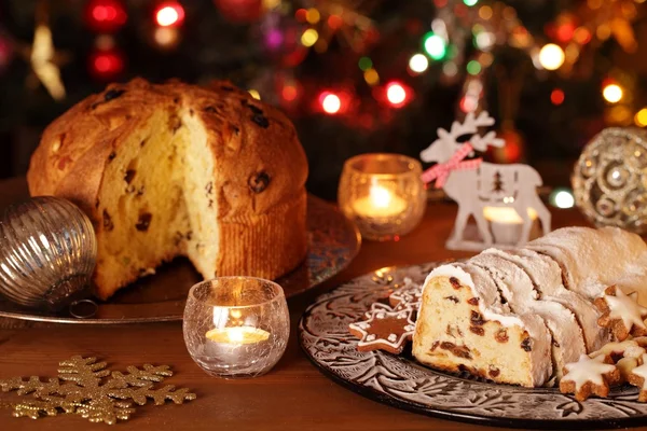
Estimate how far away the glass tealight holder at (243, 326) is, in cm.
94.2
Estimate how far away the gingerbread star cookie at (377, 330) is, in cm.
96.7
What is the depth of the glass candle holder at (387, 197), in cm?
123.8
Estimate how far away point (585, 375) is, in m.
0.884
